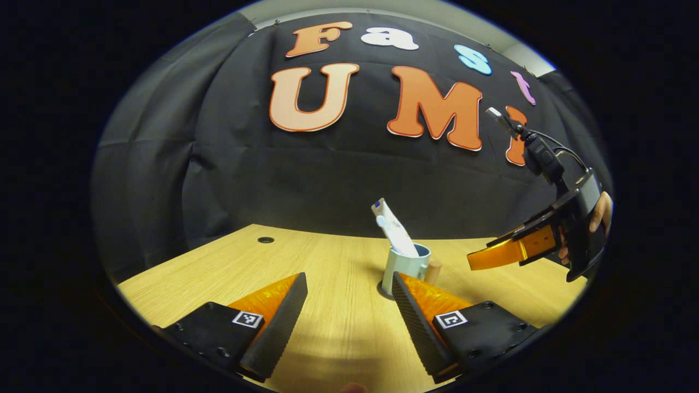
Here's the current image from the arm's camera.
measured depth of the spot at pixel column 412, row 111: 18.5 inches
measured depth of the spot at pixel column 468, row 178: 21.0 inches
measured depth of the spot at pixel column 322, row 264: 16.0 inches
